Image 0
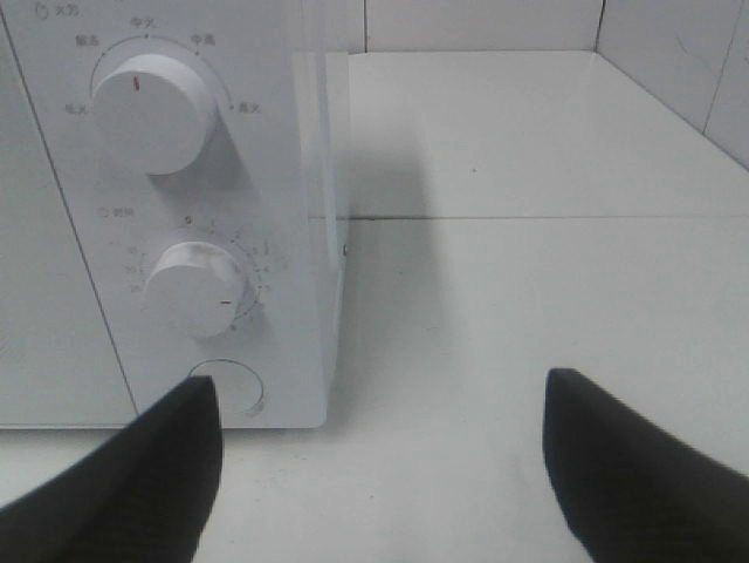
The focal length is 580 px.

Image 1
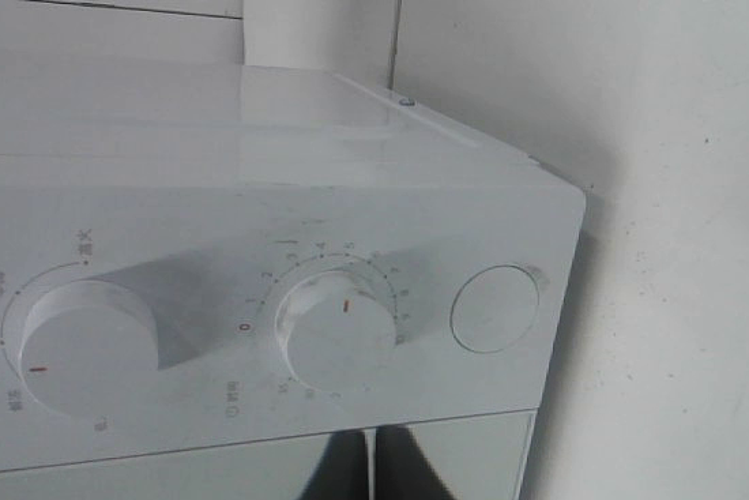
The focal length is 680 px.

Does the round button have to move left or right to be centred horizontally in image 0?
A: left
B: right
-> B
